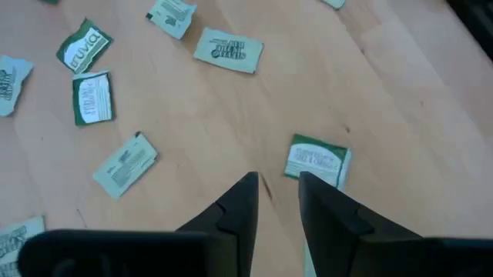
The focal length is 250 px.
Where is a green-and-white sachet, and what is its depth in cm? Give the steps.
Location: (232, 51)
Opposite edges: (198, 43), (259, 58)
Size in pixels = sqrt((259 - 198)^2 + (58 - 43)^2) = 63 px
True size ≈ 6.2 cm
Distance = focal length * true size / size in pixels = 250 * 6.2 / 63 = 24.6 cm
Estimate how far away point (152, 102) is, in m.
0.237
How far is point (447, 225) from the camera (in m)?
0.204
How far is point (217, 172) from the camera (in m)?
0.223
